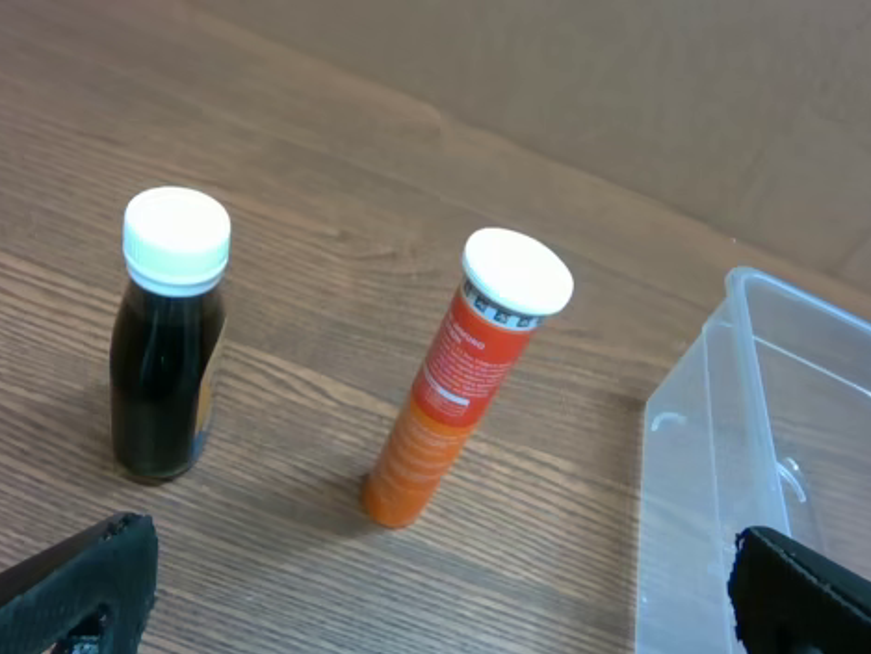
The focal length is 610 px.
If I want the fingers aimed exactly at the orange tube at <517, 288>, how do I shift them without going forward?
A) 0.021 metres left and 0.012 metres up B) 0.021 metres right and 0.012 metres up
B) 0.021 metres right and 0.012 metres up
Move the end effector until it points at the white cap at <173, 220> — how far in each direction, sideways and vertical?
A) 0.077 metres right and 0.026 metres up B) 0.077 metres left and 0.026 metres down C) 0.077 metres right and 0.026 metres down D) 0.077 metres left and 0.026 metres up
D) 0.077 metres left and 0.026 metres up
Say whether the container at <818, 437> is less than 0.2 metres from the pincer tips.
A) Yes B) No
B) No
